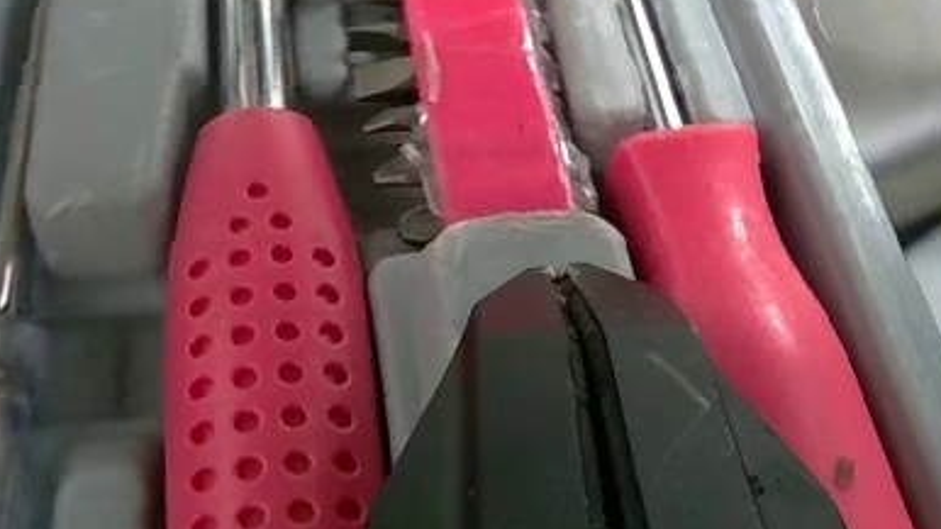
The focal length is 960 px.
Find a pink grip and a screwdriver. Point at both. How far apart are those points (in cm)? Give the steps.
Pink grip: at (269, 379), depth ≈ 9.2 cm
Screwdriver: at (688, 196), depth ≈ 11.2 cm
Gap across the image ≈ 4.8 cm
Depth gap = 11.2 − 9.2 = 2.0 cm
Straight-line distance = √(gap across the image² + depth gap²) = √(4.8² + 2.0²) = 5.2 cm
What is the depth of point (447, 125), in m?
0.115
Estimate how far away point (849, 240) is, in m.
0.112
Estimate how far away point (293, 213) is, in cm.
10.4
